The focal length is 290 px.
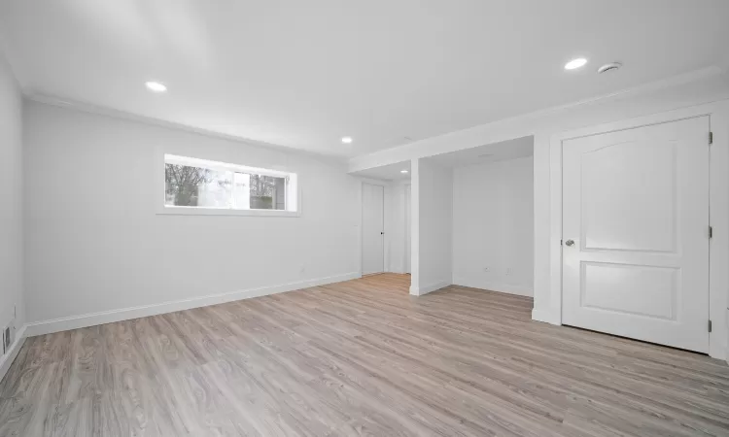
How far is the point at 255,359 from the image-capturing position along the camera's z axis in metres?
2.50

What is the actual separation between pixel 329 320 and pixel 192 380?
1.59 metres

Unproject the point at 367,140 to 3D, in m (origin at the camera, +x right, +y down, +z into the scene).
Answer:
(0.05, -1.22, 4.56)

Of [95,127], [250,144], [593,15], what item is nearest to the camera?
[593,15]

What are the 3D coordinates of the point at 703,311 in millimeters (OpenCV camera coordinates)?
(3000, 822, 2586)

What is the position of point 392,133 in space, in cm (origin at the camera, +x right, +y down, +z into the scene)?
(40, -123, 424)

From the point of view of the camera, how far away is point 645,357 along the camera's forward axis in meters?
2.52

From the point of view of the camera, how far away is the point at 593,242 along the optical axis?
10.3ft

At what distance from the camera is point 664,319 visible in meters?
2.77

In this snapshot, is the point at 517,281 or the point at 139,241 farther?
the point at 517,281

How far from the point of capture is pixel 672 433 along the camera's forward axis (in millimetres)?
1592

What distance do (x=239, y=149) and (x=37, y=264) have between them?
2617 millimetres

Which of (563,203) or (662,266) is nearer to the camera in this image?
(662,266)

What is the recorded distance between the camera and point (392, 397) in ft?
6.33

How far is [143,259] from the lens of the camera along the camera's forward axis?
3.65 m

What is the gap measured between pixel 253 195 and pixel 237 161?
636 millimetres

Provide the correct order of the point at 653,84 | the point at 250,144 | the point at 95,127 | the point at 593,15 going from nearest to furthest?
the point at 593,15
the point at 653,84
the point at 95,127
the point at 250,144

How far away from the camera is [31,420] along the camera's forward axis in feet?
5.61

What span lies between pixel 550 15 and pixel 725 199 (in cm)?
230

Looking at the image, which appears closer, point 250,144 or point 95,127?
point 95,127

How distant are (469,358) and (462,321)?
988mm

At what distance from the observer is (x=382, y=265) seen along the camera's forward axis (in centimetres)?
698

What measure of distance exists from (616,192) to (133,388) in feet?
14.9
